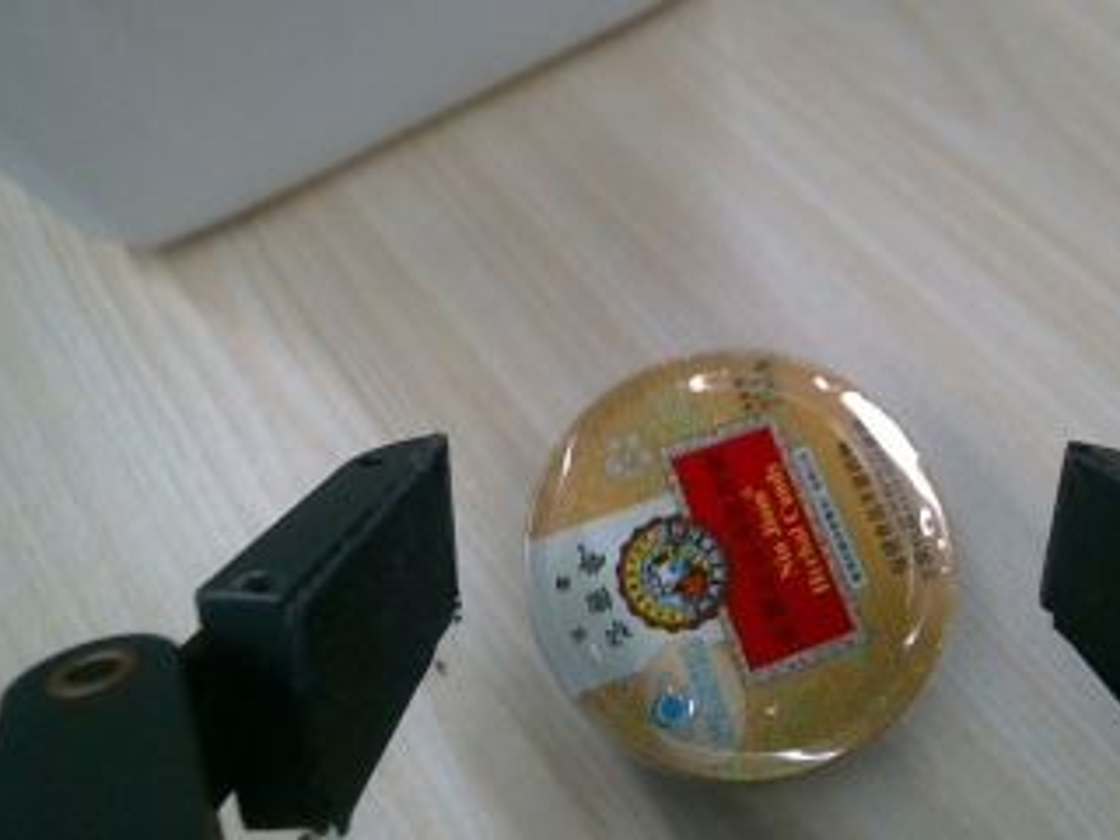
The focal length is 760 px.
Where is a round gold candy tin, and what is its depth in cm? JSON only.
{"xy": [740, 551], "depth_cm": 12.1}
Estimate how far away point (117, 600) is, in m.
0.138
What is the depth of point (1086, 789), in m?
0.134
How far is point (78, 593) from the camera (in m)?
0.138
